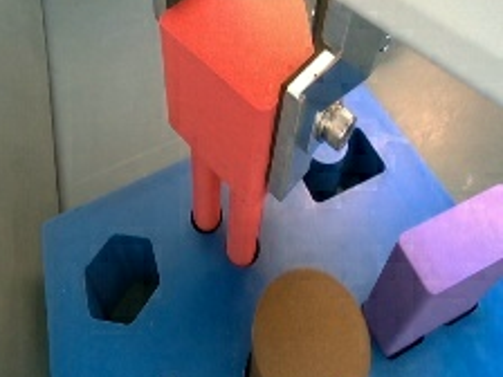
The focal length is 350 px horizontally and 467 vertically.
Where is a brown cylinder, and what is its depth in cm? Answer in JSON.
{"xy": [311, 362], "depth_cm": 11.9}
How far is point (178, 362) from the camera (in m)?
0.172
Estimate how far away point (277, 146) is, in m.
0.122
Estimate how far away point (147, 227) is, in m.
0.209
